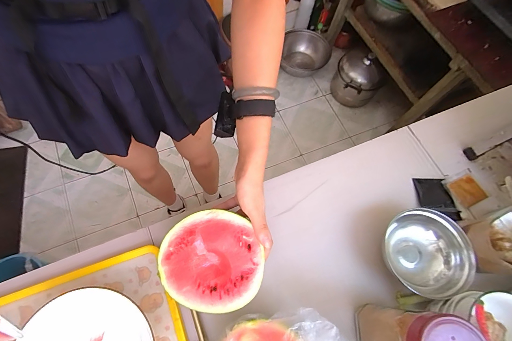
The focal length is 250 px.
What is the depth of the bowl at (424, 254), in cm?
44.4
